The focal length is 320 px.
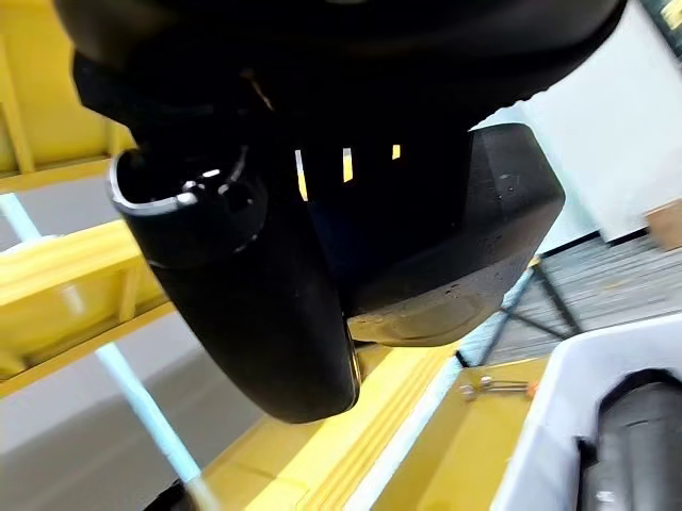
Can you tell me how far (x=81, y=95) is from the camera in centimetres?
5.1

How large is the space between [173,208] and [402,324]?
62 mm

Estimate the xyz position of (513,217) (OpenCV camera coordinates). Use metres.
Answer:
(0.039, -0.010, 0.071)

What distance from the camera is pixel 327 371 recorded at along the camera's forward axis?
0.08 metres

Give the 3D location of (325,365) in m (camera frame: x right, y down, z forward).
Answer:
(-0.003, 0.024, 0.076)

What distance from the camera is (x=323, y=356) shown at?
7.4 centimetres

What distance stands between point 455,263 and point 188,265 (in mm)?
55

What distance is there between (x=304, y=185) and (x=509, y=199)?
2.00 inches

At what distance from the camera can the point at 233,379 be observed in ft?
0.25

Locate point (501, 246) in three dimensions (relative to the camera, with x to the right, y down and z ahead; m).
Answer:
(0.038, -0.004, 0.074)

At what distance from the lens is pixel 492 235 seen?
7.2 cm

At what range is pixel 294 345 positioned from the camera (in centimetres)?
6.9

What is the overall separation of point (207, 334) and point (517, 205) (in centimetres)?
7.3

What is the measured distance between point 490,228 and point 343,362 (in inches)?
1.83

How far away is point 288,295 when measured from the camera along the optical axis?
0.06 metres

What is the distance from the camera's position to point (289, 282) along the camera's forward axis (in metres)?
0.06

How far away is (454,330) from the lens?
0.338 ft

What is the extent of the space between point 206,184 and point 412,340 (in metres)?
0.08

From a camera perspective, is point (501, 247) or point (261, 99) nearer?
point (261, 99)

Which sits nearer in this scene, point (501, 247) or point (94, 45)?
point (94, 45)

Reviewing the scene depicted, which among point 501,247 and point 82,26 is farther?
point 501,247
